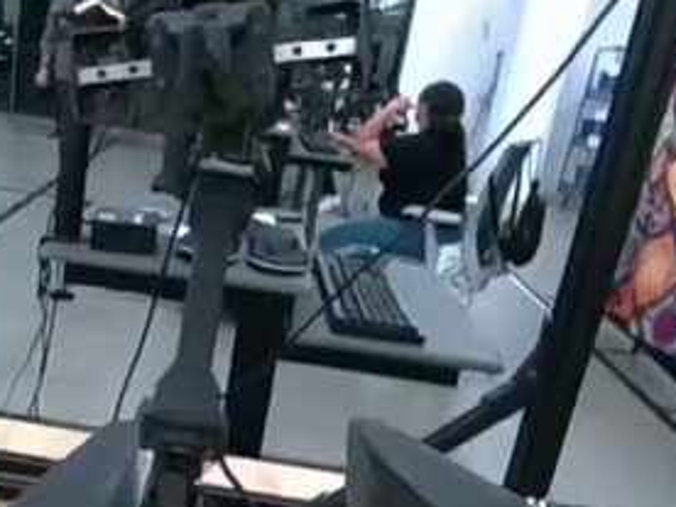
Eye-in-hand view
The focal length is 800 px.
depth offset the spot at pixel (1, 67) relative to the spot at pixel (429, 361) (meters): 3.92
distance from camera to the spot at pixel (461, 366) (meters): 1.38
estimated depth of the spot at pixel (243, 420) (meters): 1.28
